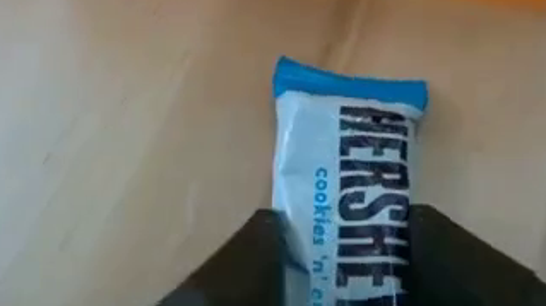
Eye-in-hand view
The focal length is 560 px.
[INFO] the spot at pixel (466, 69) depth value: 0.105 meters
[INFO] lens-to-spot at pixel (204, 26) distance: 0.120 meters
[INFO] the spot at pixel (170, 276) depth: 0.099 meters
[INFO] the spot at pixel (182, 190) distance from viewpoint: 0.106 meters
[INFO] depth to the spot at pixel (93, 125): 0.115 meters
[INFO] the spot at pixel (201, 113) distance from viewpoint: 0.112 meters
